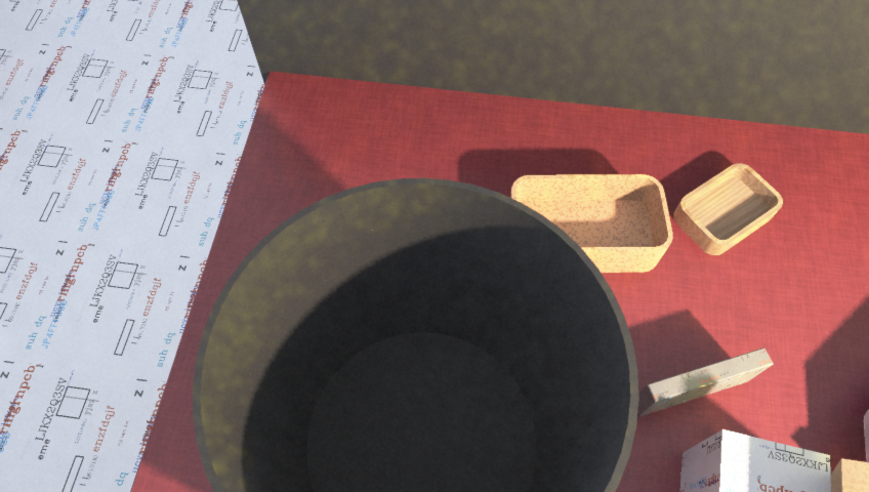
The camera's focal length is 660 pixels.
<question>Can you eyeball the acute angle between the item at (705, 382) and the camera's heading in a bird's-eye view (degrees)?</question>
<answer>73°.</answer>
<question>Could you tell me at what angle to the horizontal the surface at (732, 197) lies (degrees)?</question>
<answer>0°.</answer>
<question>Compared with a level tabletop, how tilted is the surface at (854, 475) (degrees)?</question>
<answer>20°.</answer>
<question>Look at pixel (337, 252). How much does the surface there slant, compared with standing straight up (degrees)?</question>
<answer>2°.</answer>
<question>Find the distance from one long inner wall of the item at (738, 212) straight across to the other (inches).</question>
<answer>2 inches.</answer>
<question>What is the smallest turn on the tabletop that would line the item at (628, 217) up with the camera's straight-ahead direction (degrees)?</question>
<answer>89°.</answer>
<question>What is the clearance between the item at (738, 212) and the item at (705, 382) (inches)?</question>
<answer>4 inches.</answer>
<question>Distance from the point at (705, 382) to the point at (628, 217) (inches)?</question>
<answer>7 inches.</answer>
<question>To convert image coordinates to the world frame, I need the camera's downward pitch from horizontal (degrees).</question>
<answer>62°.</answer>
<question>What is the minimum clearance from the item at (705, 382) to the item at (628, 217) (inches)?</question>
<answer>4 inches.</answer>
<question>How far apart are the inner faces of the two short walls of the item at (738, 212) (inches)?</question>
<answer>3 inches.</answer>
